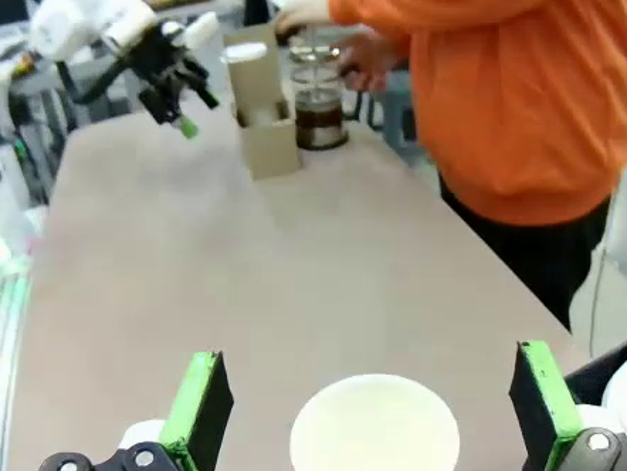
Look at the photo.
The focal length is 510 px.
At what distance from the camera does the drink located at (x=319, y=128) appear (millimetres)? 870 mm
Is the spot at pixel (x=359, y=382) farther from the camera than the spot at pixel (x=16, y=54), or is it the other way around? The spot at pixel (x=16, y=54)
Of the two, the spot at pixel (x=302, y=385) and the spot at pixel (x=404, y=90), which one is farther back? The spot at pixel (x=404, y=90)
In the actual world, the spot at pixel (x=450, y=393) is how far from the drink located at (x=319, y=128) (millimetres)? 541 mm
